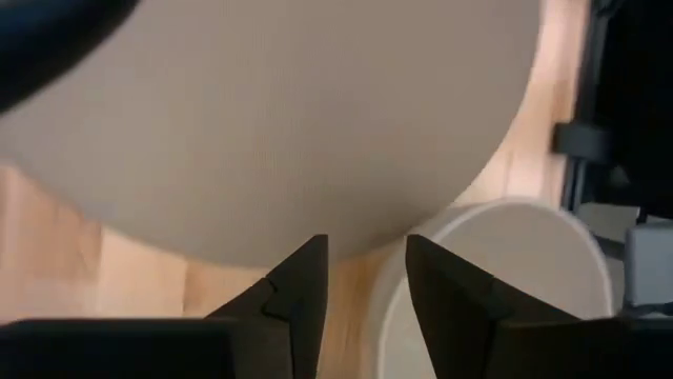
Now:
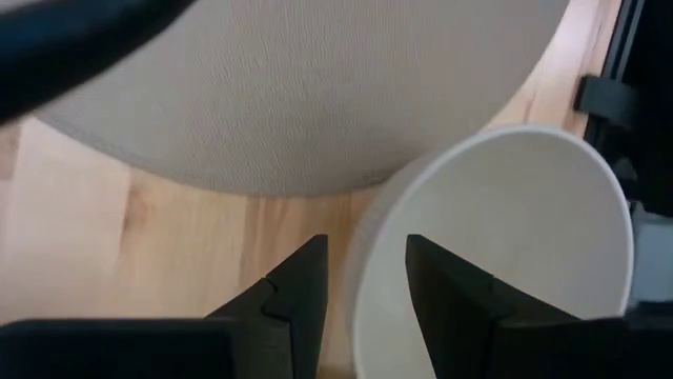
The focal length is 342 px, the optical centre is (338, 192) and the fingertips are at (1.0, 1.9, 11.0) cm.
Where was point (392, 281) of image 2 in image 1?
[413, 333]
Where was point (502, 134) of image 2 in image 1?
[491, 207]
